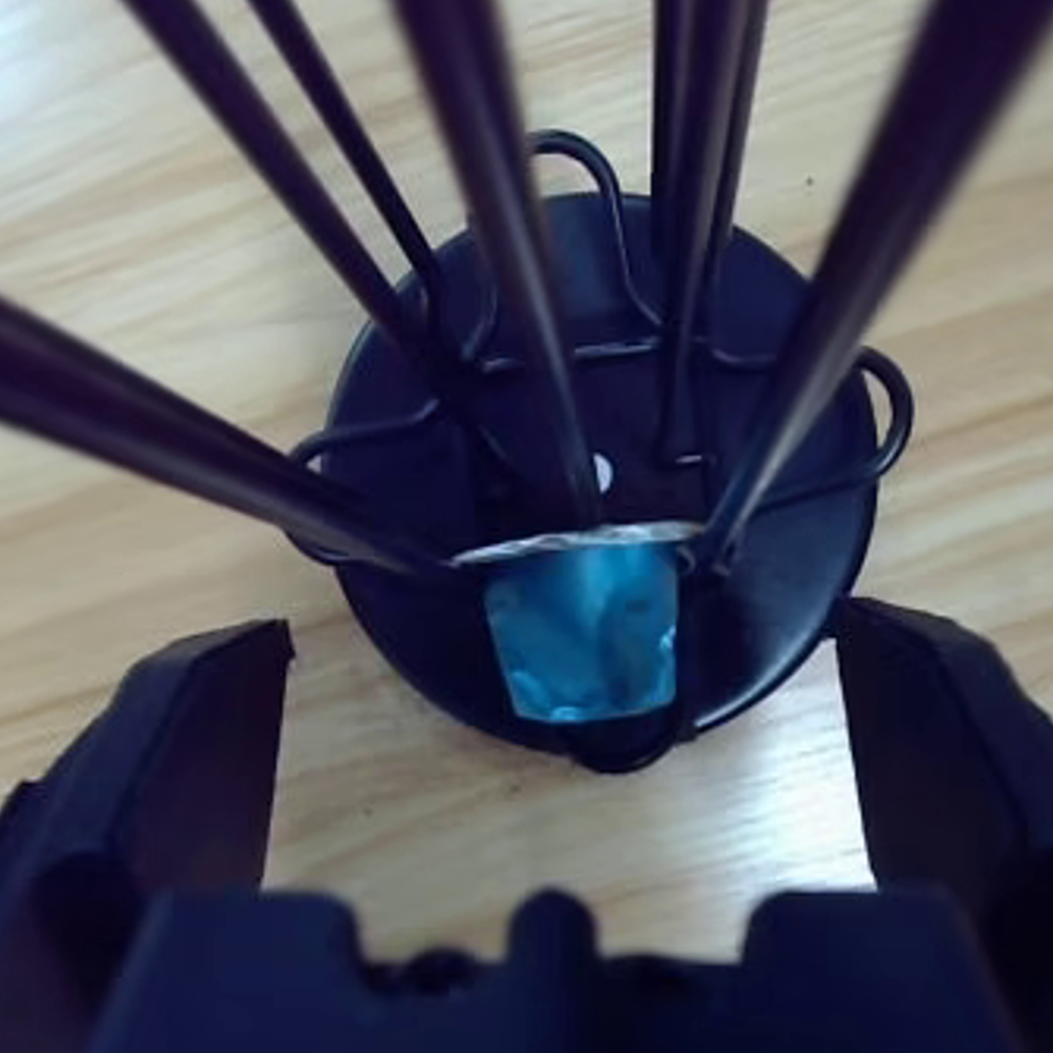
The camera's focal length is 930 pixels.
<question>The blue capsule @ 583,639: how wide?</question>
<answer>About 2.6 cm</answer>
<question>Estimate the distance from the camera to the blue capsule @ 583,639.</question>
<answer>About 12.3 cm</answer>
